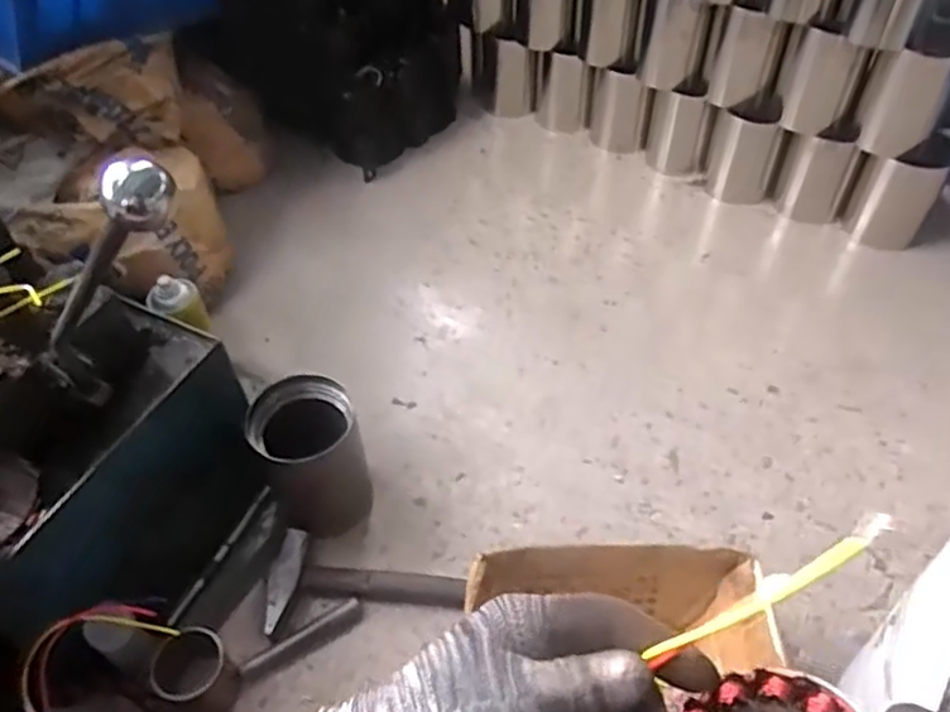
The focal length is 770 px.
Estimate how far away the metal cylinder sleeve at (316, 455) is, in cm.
92.1
